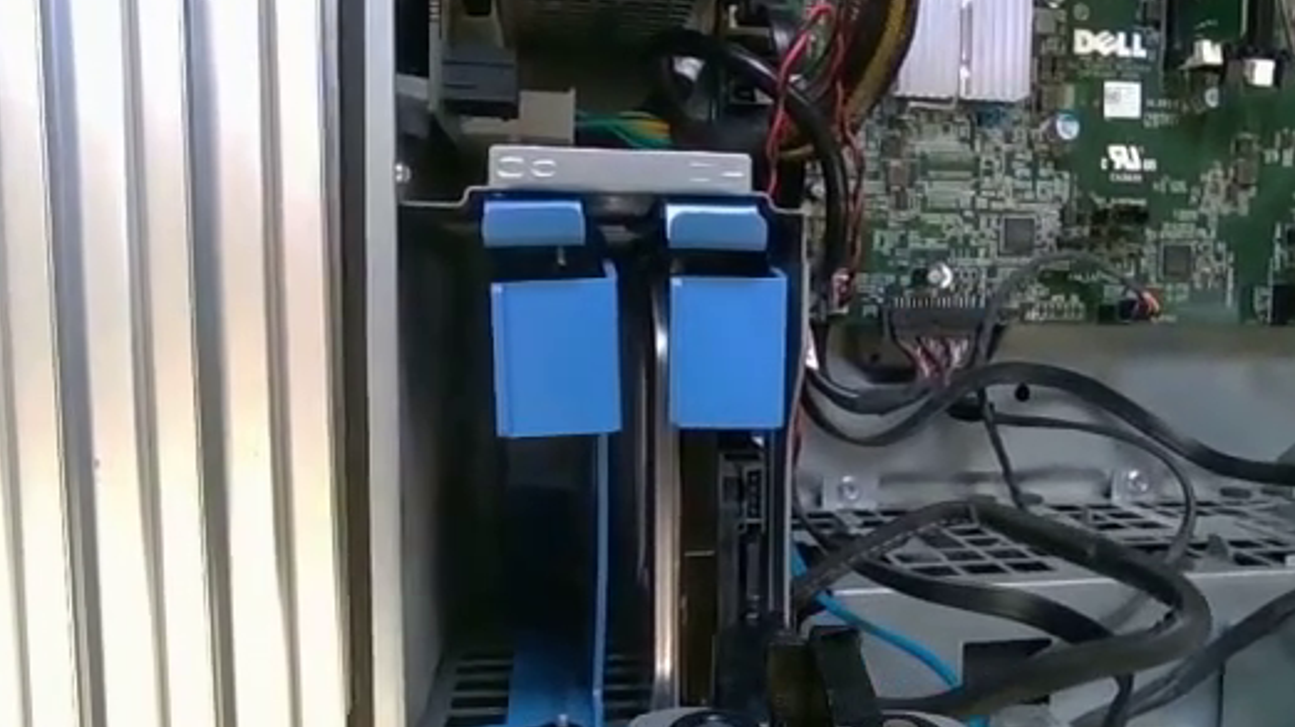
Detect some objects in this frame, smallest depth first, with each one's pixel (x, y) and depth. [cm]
- black cable: [807, 120]; 22.6 cm
- black cable: [911, 418]; 30.3 cm
- black cable: [869, 398]; 30.9 cm
- black cable: [1008, 289]; 31.3 cm

